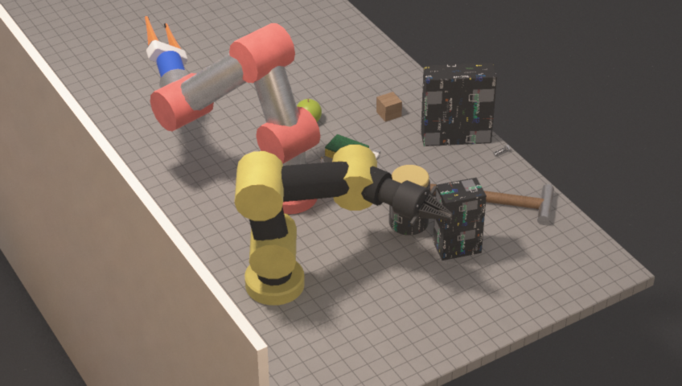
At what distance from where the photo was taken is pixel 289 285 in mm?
3017

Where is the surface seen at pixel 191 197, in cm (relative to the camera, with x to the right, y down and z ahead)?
(-33.7, 1.0, 328.5)

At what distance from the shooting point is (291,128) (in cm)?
312.7

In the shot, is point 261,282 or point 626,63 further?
point 626,63

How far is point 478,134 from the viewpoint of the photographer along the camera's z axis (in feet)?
11.193

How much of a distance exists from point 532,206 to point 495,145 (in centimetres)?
24.1

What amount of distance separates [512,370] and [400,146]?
82.0 cm

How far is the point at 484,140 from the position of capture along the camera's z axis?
11.234 feet

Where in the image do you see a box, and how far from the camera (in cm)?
[462, 220], 306.4 cm

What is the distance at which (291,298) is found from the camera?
118.99 inches

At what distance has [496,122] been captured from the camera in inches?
186.02

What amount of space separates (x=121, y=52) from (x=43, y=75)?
23.50 inches

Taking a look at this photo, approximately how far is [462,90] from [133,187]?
865mm

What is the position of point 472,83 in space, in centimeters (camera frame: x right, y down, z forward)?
(29.9, -25.0, 331.3)

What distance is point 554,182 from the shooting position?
177.04 inches

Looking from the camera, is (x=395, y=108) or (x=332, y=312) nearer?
(x=332, y=312)

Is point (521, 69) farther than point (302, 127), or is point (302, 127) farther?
point (521, 69)

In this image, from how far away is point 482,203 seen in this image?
3049mm
